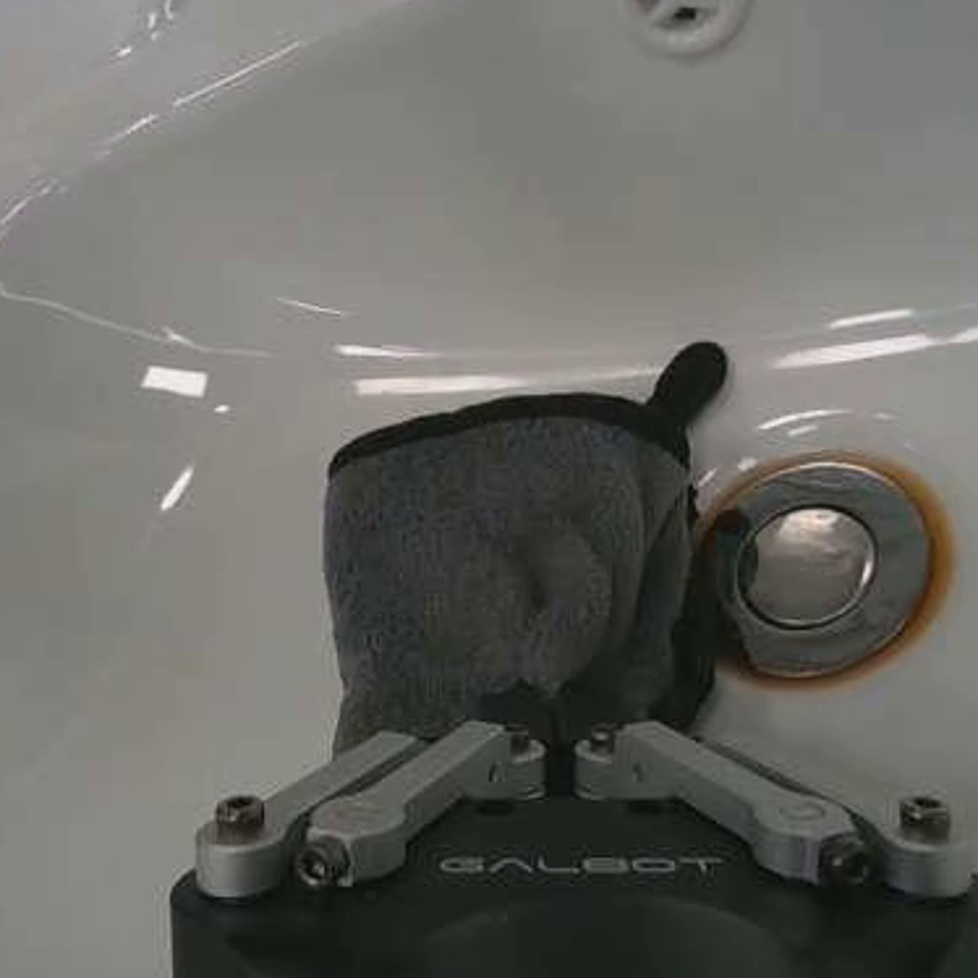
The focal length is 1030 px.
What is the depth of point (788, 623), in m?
0.25
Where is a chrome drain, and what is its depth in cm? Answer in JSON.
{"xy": [830, 553], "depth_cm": 24.8}
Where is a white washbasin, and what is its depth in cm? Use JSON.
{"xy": [207, 160], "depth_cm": 31.1}
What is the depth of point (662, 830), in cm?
13.2
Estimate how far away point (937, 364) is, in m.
0.25
